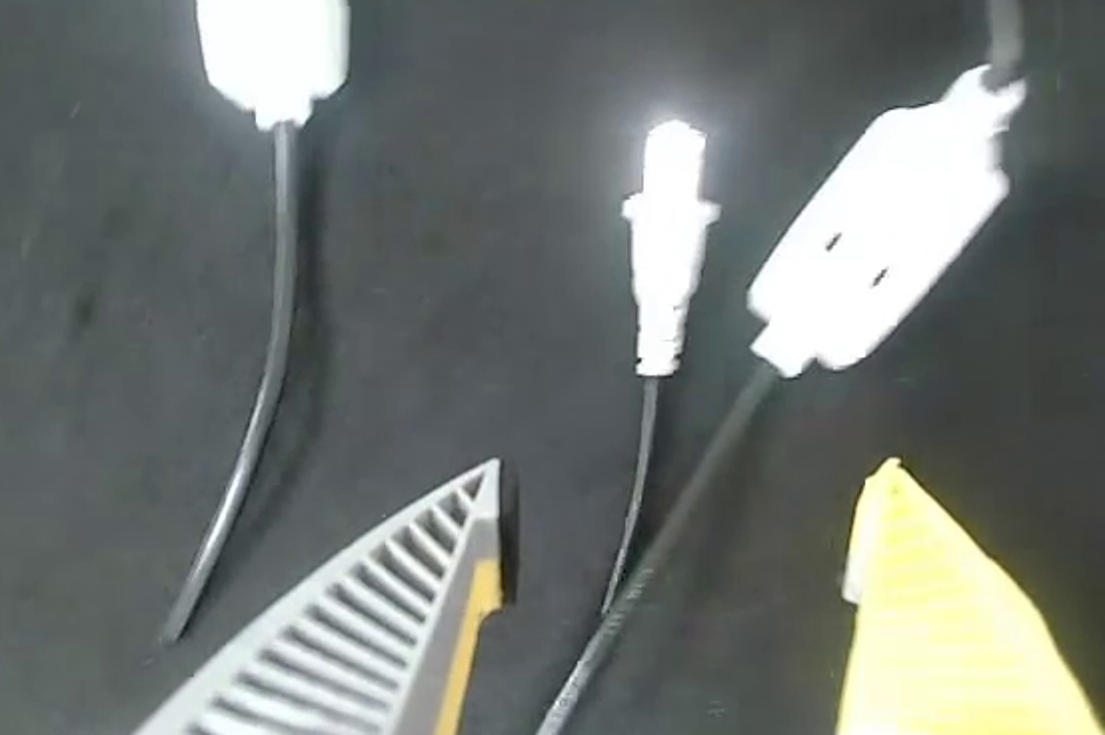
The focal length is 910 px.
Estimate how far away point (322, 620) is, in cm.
9.5
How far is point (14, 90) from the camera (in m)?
0.24
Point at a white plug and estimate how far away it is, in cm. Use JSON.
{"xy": [922, 182], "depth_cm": 18.1}
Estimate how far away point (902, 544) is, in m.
0.11
